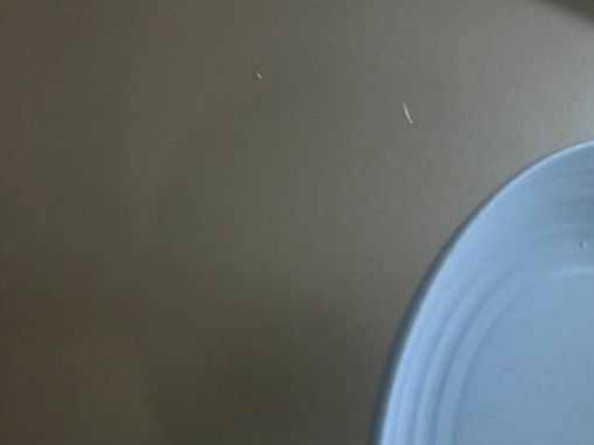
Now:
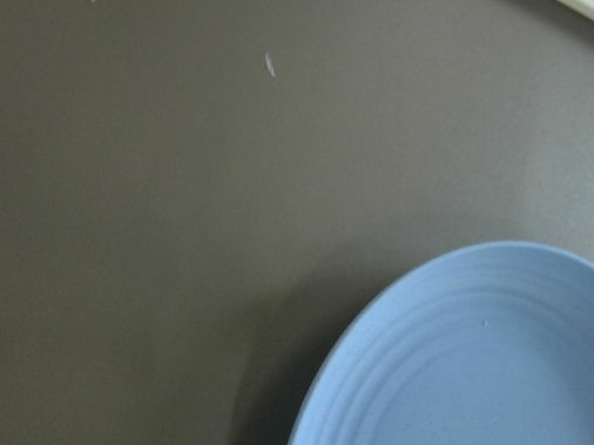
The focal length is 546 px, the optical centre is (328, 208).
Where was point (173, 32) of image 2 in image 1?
[327, 97]
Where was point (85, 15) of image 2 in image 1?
[255, 93]
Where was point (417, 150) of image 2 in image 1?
hidden
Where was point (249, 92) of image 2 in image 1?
[393, 143]
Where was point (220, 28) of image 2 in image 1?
[363, 87]
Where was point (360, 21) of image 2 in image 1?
[474, 60]
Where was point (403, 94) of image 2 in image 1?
[513, 124]
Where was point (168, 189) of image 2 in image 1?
[342, 243]
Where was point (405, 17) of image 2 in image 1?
[509, 49]
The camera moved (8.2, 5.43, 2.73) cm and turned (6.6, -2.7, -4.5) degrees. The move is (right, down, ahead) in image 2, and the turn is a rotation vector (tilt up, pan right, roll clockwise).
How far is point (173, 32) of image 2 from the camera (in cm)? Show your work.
Same point in image 1: (327, 97)
Lens distortion: small
Without the rotation = (327, 97) rotated by (-6.6, 2.7, 4.5) degrees = (359, 162)
Parallax in x = 359 - 173 = 186 px
Pixels from centre = 359 - 328 = 31 px
Depth = (focal length * move right - pixels from centre * move ahead) / parallax = (546 * 8.2 - 31 * 2.73) / 186 = (4477.2 - 84.63) / 186 = 4392.57 / 186 = 23.6 cm
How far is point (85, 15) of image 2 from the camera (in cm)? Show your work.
Same point in image 1: (255, 93)
Lens distortion: small
Without the rotation = (255, 93) rotated by (-6.6, 2.7, 4.5) degrees = (289, 154)
Parallax in x = 289 - 85 = 204 px
Pixels from centre = 289 - 328 = -39 px
Depth = (focal length * move right - pixels from centre * move ahead) / parallax = (546 * 8.2 - (-39) * 2.73) / 204 = (4477.2 - (-106.47)) / 204 = 4583.67 / 204 = 22.5 cm
